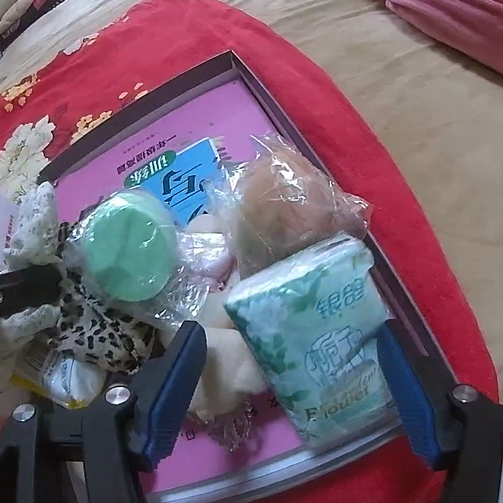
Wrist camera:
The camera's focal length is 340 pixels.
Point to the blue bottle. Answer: I don't see any blue bottle in this image.
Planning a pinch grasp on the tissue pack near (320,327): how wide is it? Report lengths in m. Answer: 0.050 m or so.
